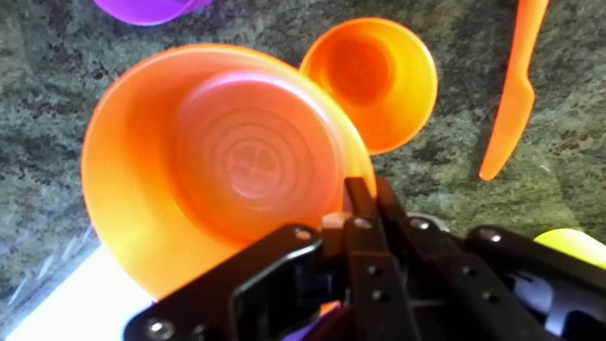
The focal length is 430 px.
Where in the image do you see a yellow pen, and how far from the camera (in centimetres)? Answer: not in view
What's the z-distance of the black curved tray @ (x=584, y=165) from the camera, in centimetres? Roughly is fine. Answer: not visible
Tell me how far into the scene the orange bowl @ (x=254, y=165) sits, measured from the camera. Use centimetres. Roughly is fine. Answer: 20
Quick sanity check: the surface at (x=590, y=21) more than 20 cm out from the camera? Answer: yes
